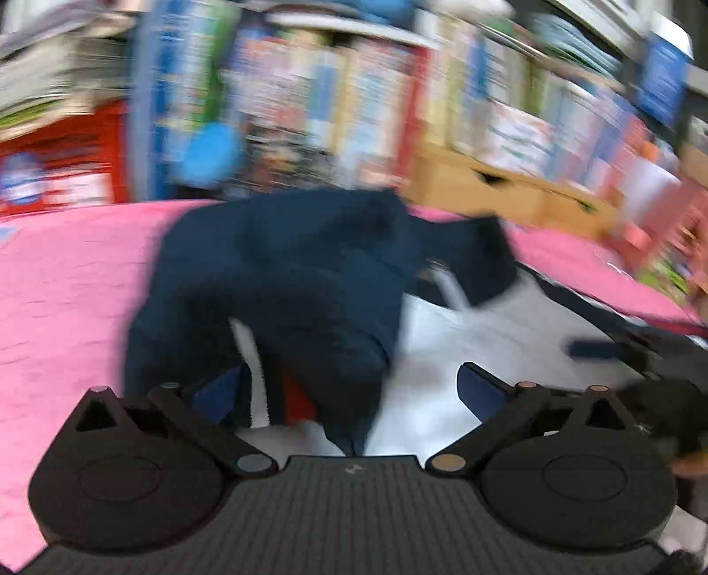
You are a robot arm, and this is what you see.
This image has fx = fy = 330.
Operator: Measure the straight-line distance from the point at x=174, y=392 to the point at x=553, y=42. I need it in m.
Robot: roughly 0.69 m
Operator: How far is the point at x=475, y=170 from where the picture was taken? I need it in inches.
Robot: roughly 17 in
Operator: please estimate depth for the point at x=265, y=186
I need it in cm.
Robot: roughly 40 cm
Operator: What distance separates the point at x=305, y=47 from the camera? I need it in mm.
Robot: roughly 314 mm
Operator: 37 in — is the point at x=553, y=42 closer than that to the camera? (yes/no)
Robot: yes
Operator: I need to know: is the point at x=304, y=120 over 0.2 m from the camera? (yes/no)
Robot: yes
